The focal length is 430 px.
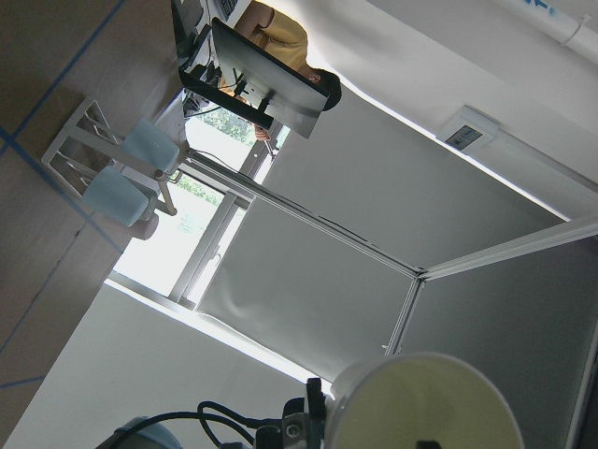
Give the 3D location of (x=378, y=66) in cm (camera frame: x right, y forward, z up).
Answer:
(46.6, 255.2, 94.0)

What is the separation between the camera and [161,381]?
2345mm

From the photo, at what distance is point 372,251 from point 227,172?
557mm

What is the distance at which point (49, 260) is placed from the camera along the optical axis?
0.88m

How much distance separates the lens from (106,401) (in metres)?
2.29

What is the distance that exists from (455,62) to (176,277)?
2.00 m

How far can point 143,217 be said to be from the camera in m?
0.79

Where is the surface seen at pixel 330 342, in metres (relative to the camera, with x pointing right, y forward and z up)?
(0.184, 2.589, -0.690)

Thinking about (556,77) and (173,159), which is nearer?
(173,159)

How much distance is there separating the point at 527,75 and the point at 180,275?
2.23 meters

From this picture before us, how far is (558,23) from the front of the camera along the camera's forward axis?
2.15m

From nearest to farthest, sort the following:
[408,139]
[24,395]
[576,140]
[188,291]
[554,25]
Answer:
[24,395], [554,25], [576,140], [188,291], [408,139]

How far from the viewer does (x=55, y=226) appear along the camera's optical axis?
2.752 feet

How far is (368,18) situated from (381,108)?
778mm

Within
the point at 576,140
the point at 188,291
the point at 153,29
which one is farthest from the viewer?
the point at 188,291

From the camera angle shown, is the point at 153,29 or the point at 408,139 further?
the point at 408,139

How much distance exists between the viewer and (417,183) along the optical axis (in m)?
2.95

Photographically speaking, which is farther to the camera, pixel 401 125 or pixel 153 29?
pixel 401 125

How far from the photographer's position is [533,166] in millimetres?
2645

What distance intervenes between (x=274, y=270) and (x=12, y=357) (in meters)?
1.74

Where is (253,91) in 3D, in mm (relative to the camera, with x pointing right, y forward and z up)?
(-133, 1261, 394)

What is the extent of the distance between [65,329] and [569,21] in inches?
100.66

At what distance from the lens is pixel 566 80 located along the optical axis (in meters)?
2.23
